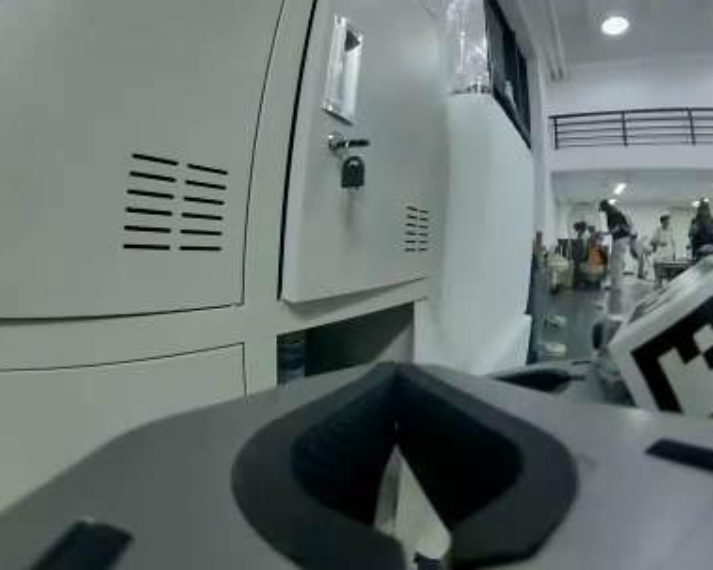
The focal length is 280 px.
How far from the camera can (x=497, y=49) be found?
2.980 metres

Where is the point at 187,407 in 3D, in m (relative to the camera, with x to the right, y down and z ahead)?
(-0.126, 0.094, 0.201)

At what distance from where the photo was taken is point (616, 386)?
0.104 metres

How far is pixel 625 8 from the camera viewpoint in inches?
80.30

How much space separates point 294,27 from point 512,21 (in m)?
5.560

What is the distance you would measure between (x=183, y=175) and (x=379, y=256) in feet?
0.684

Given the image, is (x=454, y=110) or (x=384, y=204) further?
(x=454, y=110)

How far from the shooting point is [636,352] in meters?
0.088

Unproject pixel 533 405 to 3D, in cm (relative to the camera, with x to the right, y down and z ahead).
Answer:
(5.0, 3.7, 7.4)

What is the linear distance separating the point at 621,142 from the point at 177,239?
21.203 feet

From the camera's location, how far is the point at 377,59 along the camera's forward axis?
26.9 cm

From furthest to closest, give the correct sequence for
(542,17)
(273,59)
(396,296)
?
1. (542,17)
2. (396,296)
3. (273,59)

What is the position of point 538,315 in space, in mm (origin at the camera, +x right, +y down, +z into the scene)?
(1245, 252, 1776)

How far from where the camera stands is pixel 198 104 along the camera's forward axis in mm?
163

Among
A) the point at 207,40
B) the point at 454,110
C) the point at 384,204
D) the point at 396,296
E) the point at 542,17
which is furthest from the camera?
the point at 542,17

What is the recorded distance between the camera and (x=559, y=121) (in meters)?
4.220

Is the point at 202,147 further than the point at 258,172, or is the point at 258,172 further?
the point at 258,172

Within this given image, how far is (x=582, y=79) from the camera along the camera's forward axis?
367.0 cm

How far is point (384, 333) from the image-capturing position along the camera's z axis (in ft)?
1.770

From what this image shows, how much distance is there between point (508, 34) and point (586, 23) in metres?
1.556

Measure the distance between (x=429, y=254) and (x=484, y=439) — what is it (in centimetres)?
37.1

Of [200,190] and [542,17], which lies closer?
[200,190]

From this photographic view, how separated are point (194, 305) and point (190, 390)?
0.064 m
